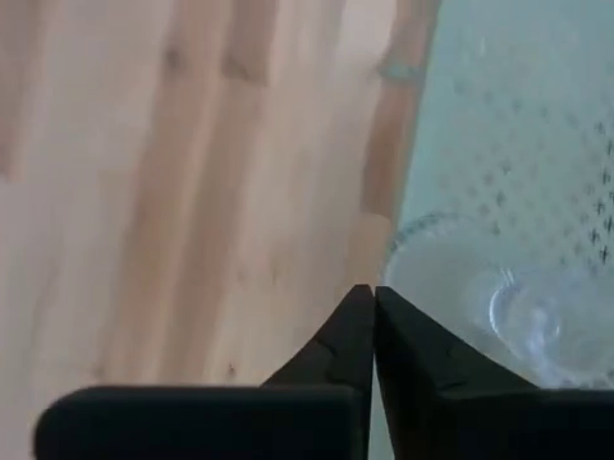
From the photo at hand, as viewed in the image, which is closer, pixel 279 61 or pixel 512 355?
pixel 512 355

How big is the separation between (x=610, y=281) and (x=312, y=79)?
0.868 ft

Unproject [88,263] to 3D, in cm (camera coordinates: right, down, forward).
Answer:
(-16.9, 2.6, 33.2)

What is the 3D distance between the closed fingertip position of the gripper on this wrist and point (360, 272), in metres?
0.247

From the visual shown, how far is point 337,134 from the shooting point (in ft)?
1.162

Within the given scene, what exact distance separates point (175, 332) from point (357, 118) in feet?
0.764

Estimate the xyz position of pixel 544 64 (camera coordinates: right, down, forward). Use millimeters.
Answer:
(123, -86, 207)

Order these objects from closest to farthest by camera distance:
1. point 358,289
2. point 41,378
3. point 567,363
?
point 358,289
point 567,363
point 41,378

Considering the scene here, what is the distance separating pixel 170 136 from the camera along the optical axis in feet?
1.119

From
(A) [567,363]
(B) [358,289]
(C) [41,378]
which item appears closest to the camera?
(B) [358,289]

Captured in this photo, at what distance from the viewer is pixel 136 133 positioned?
338 millimetres

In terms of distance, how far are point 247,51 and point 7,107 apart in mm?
189

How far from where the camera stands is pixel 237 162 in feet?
1.133

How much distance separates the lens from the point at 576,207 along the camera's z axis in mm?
199

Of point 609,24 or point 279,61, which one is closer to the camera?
point 609,24

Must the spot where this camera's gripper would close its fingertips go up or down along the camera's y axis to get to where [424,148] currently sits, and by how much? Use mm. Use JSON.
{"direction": "up", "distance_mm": 59}

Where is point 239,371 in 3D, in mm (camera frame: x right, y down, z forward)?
(-54, 115, 341)

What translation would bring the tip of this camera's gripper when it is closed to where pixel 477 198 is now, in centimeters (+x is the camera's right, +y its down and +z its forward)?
(6.8, -3.5, 9.5)

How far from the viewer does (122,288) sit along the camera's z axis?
0.334 meters

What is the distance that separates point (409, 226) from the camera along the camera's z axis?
0.200 meters

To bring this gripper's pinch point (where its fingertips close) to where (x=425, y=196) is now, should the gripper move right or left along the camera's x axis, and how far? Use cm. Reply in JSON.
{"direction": "right", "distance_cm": 4.1}

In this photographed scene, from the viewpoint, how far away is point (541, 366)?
19.1 centimetres

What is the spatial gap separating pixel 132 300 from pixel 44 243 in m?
0.079

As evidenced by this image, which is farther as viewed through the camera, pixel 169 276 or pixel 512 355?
pixel 169 276

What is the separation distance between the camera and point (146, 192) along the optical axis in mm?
338

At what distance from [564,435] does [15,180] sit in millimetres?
386

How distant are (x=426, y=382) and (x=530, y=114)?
194mm
